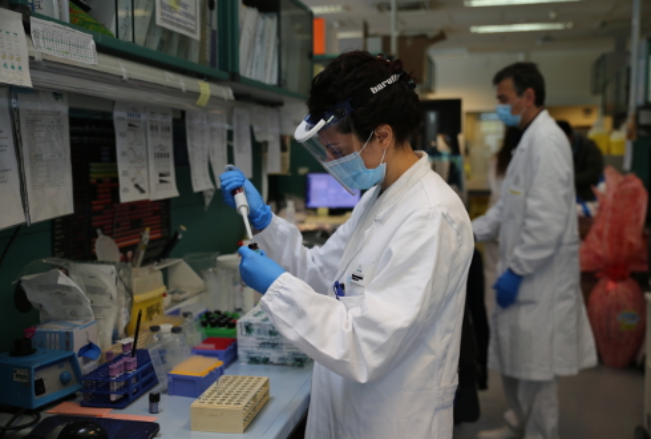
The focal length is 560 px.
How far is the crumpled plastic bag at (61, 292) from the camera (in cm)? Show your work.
Edge pixels: (20, 278), (94, 319)
Real span ~ 21.2 cm
Span in pixels = sqrt((94 - 20)**2 + (319 - 278)**2) = 85 px
Depth = focal length * real span / span in pixels = 560 * 21.2 / 85 = 139.7 cm
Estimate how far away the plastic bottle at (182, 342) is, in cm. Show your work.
Edge pixels: (174, 326), (189, 356)
Real span ~ 9.3 cm
Span in pixels = sqrt((189 - 174)**2 + (356 - 326)**2) = 34 px
Depth = focal length * real span / span in pixels = 560 * 9.3 / 34 = 153.2 cm
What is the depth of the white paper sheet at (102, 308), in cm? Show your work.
Edge pixels: (98, 263), (102, 349)
Real span ~ 22.9 cm
Span in pixels = sqrt((102 - 98)**2 + (349 - 263)**2) = 86 px
Depth = focal length * real span / span in pixels = 560 * 22.9 / 86 = 149.1 cm
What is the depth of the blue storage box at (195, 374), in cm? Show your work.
Edge pixels: (172, 395), (212, 357)
Real span ~ 13.4 cm
Span in pixels = sqrt((212 - 172)**2 + (395 - 357)**2) = 55 px
Depth = focal length * real span / span in pixels = 560 * 13.4 / 55 = 136.4 cm
